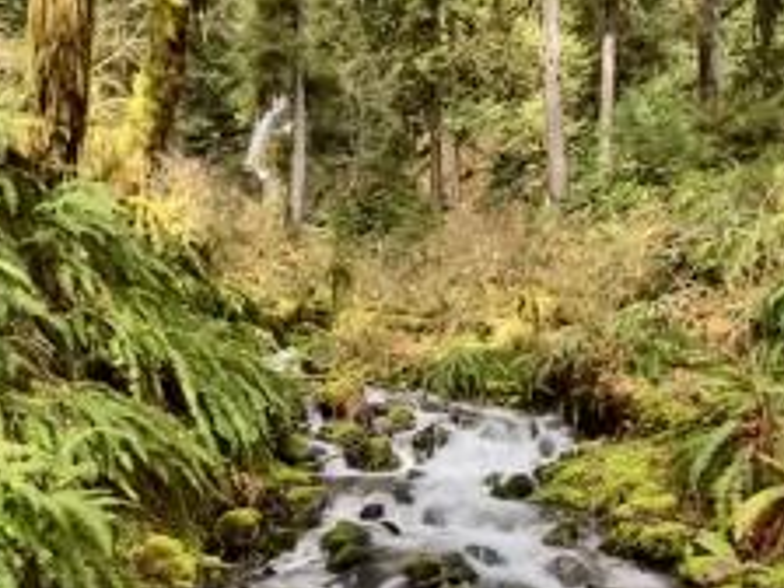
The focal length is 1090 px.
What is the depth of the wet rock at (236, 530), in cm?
667.8
